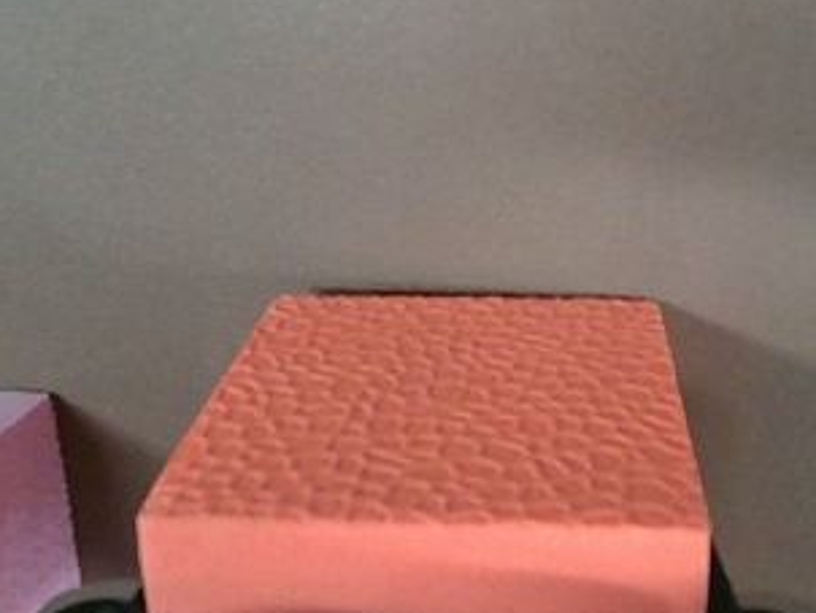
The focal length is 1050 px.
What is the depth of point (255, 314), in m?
0.174
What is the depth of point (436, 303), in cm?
16.2
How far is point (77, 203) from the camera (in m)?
0.174
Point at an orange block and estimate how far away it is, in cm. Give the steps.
Position in the image: (425, 536)
Edge pixels: (141, 550), (706, 550)
Apparent span = 706 - 141 = 565 px
Real span ≈ 5.9 cm
Distance = focal length · real span / apparent span = 1050 · 5.9 / 565 = 11.0 cm
